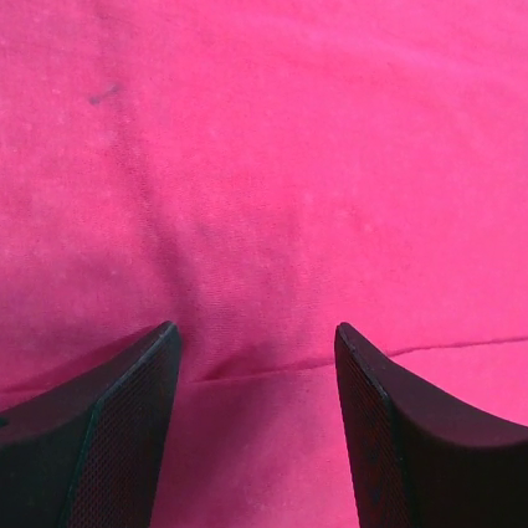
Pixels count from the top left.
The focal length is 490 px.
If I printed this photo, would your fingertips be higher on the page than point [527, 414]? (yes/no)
Yes.
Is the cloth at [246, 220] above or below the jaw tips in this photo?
Above.
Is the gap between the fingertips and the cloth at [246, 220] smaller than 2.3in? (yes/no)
Yes.
